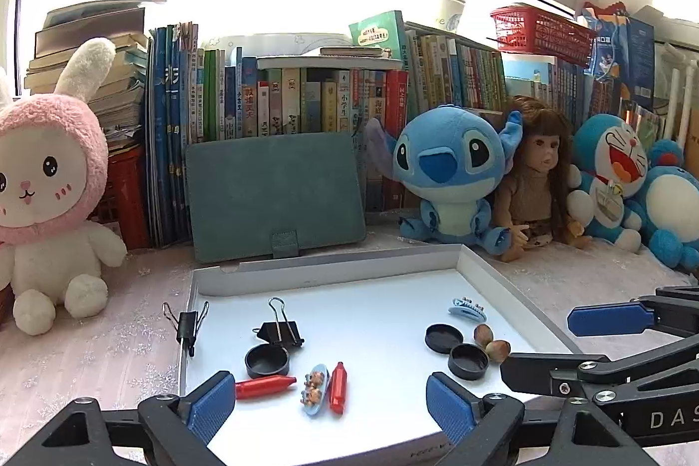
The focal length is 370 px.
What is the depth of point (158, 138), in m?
0.401
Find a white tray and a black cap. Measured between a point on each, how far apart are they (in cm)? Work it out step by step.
White tray: at (504, 286), depth ≈ 35.1 cm
Black cap: at (266, 360), depth ≈ 27.8 cm
Gap in the image plane ≈ 23.1 cm
Depth gap = 35.1 - 27.8 = 7.3 cm
Distance = sqrt(gap in the image plane^2 + depth gap^2) = sqrt(23.1^2 + 7.3^2) = 24.2 cm
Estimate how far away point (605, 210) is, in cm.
50.5
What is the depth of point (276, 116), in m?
0.466
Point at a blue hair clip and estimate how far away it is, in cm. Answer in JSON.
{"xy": [315, 387], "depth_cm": 25.3}
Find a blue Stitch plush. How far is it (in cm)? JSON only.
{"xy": [450, 171], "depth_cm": 41.1}
